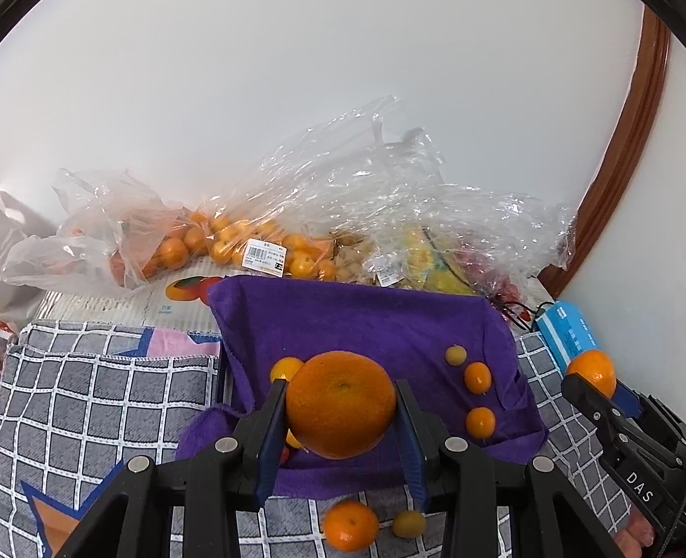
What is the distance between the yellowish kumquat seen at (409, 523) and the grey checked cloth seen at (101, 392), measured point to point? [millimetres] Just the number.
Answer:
296
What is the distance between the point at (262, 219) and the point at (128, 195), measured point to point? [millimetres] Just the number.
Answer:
168
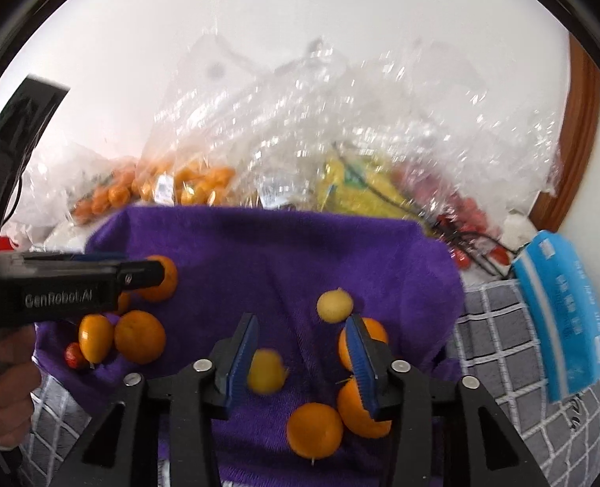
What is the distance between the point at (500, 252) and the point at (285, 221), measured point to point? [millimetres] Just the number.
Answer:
241
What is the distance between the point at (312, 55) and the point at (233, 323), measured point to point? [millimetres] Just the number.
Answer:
312
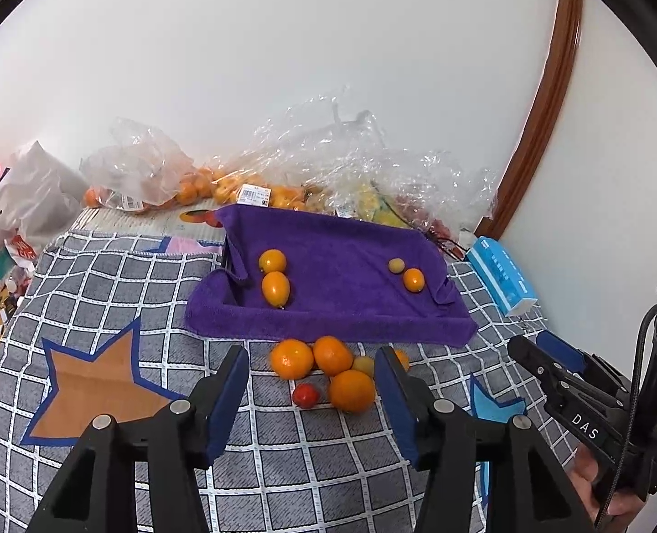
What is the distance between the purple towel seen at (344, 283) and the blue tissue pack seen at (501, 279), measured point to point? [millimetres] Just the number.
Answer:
301
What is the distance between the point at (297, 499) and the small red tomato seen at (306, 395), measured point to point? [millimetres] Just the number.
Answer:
95
